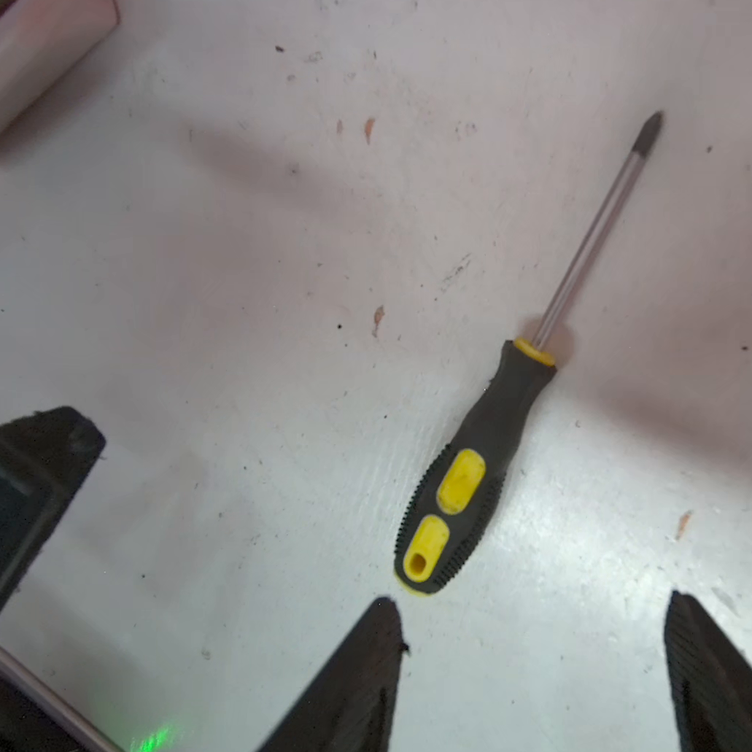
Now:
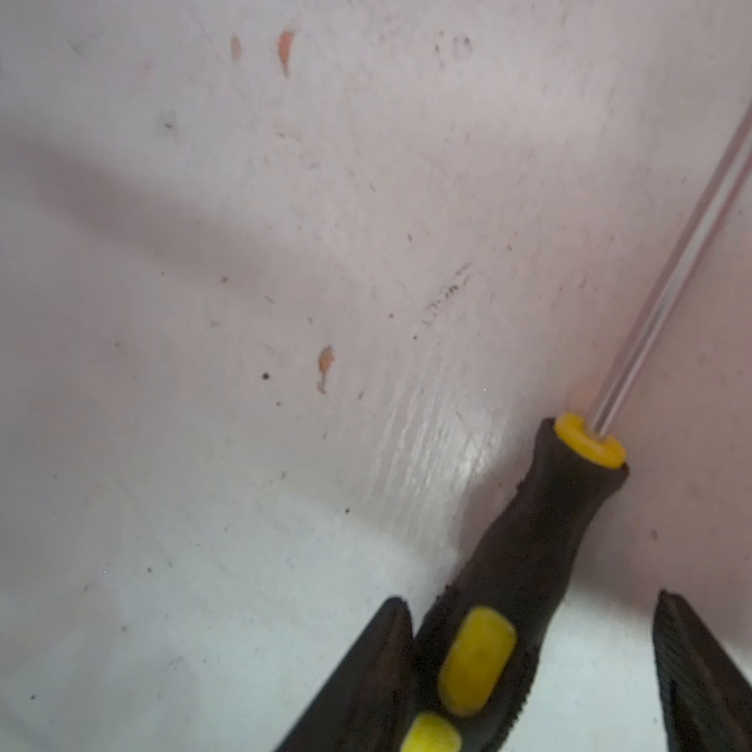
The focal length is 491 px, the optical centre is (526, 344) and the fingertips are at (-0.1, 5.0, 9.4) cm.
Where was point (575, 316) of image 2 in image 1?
[530, 282]
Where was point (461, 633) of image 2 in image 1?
[452, 465]
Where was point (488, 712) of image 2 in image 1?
[466, 514]
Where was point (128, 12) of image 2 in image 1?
[276, 105]
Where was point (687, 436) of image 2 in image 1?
[595, 354]
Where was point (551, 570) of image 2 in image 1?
[510, 428]
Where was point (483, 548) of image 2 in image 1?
[468, 418]
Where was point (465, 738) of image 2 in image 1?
[452, 531]
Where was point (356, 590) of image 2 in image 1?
[387, 474]
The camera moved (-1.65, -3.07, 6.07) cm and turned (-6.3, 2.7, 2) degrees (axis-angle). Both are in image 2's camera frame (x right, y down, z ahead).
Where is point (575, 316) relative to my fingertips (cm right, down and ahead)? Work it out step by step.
In image 1: (530, 282)
Lens distortion: small
Corrected for the turn = (530, 282) rotated by (6.3, -2.7, -2) degrees = (504, 226)
Parallax in y = 226 − 316 = -90 px
Pixels from centre = 226 − 344 = -118 px
Depth = (focal length × move down − pixels from centre × move ahead) / parallax = (491 × (-3.07) − (-118) × 6.07) / (-90) = (-1507.37 − (-716.26)) / (-90) = -791.11 / (-90) = 8.8 cm
Right of the camera = (x − centre x) × depth / focal length = (575 − 526) × 8.8 / 491 = 0.9 cm
Down from the camera = (y − centre y) × depth / focal length = (316 − 344) × 8.8 / 491 = -0.5 cm
From the fingertips = (right, down, depth) − fingertips = (0.9, -0.5, 8.8) − (-0.1, 5.0, 9.4) = (1.0, -5.5, -0.6) cm
Is that point where the fingertips would close? no
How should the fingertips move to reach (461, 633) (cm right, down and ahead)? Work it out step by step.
In image 1: (452, 465)
Lens distortion: small
Corrected for the turn = (452, 465) rotated by (6.3, -2.7, -2) degrees = (433, 413)
Parallax in y = 413 − 633 = -220 px
Pixels from centre = 413 − 344 = 69 px
Depth = (focal length × move down − pixels from centre × move ahead) / parallax = (491 × (-3.07) − 69 × 6.07) / (-220) = (-1507.37 − 418.83) / (-220) = -1926.2 / (-220) = 8.8 cm
Right of the camera ≈ -1.2 cm
Down from the camera ≈ 4.8 cm
From the fingertips = (right, down, depth) − fingertips = (-1.2, 4.8, 8.8) − (-0.1, 5.0, 9.4) = (-1.1, -0.2, -0.6) cm
Is that point where the fingertips would close? yes
